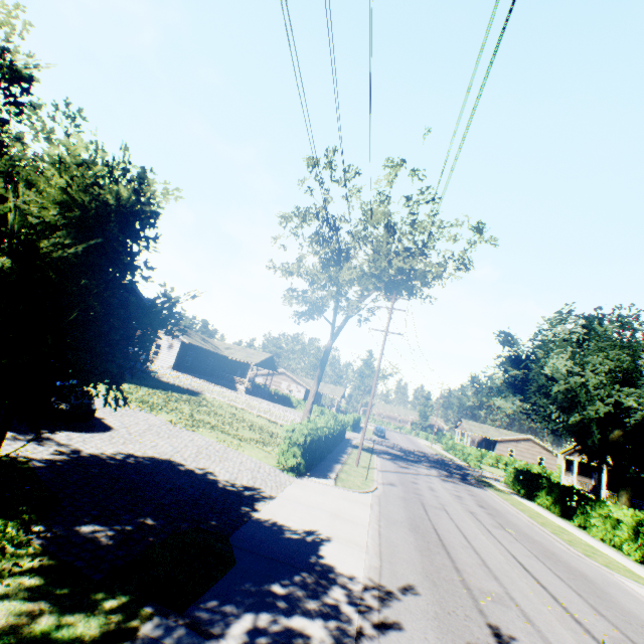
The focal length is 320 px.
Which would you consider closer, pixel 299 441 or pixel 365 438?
pixel 299 441

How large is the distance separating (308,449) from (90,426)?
27.8ft

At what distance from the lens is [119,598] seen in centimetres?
478

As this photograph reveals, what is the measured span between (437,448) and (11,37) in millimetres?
66434

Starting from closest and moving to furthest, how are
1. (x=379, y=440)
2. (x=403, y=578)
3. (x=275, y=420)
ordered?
(x=403, y=578)
(x=275, y=420)
(x=379, y=440)

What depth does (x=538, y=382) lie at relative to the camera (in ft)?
68.5

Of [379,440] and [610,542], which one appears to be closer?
[610,542]

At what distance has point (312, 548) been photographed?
7918 millimetres

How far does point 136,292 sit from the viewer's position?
24.8 metres

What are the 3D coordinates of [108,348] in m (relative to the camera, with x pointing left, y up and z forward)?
(3.29, -0.41, 4.96)

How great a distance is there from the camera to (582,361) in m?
18.3

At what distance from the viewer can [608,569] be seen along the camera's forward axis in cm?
1281

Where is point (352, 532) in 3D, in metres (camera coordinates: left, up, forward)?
(-0.92, -6.32, 9.66)

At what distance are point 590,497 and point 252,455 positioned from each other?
20886 millimetres

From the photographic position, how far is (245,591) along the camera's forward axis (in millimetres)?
5719

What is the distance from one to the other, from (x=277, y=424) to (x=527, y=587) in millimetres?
22123

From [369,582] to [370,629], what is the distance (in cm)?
160

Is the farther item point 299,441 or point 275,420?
point 275,420

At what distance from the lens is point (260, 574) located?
6352mm

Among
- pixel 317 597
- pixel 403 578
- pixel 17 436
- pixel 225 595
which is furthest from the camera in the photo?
pixel 17 436

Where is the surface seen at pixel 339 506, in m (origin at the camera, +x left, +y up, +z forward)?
(-0.64, -6.72, 11.72)

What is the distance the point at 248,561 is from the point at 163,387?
68.9 feet

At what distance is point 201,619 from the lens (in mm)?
4836
